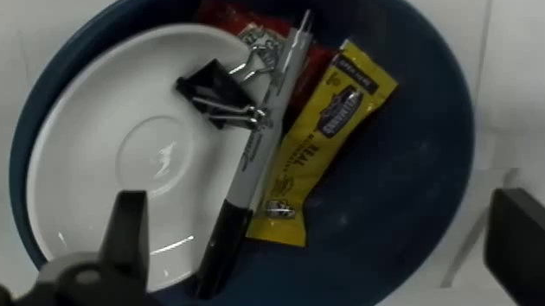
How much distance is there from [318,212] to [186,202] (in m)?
0.068

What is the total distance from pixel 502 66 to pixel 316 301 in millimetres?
143

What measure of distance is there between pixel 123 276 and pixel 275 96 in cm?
16.1

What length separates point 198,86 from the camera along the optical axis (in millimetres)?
261

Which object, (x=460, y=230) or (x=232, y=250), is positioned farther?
(x=460, y=230)

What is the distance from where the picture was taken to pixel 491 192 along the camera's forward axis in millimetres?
360

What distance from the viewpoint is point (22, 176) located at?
0.219 meters

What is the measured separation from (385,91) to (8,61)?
16.1 cm

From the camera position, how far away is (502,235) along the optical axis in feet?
0.528

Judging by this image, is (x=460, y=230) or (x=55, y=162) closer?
(x=55, y=162)

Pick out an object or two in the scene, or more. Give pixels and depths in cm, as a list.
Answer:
- black binder clip [215,92]: 26.4 cm
- blue bowl [398,186]: 29.4 cm
- red packet [232,15]: 25.5 cm
- yellow packet [323,143]: 28.9 cm
- pen [257,157]: 27.8 cm
- white saucer [95,161]: 26.2 cm

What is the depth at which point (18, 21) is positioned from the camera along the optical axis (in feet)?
0.836

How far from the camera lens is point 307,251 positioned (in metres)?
0.321

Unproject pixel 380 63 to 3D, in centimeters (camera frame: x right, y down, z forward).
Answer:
(4.4, -3.7, 26.7)

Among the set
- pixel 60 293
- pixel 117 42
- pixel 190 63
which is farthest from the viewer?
pixel 190 63

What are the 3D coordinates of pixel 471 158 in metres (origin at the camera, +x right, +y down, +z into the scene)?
(0.075, 0.002, 0.254)

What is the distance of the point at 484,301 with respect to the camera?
0.409 metres

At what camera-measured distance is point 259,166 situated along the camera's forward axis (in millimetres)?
280
